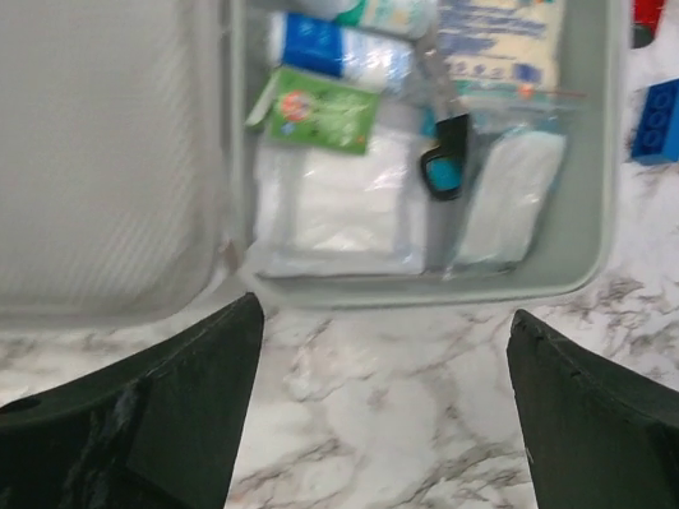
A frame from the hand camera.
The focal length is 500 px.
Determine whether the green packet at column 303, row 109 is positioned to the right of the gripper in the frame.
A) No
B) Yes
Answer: A
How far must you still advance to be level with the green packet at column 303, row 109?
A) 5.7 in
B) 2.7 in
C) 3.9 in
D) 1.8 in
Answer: A
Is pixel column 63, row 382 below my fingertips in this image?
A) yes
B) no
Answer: A
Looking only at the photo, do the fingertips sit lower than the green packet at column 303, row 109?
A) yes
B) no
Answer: A
